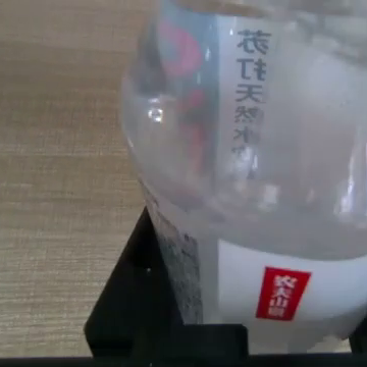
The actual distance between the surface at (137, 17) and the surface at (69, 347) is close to 26cm.
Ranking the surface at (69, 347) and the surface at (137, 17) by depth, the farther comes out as the surface at (137, 17).
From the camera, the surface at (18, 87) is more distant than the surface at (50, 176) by 3cm.
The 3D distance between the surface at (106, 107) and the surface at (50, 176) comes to 6cm.
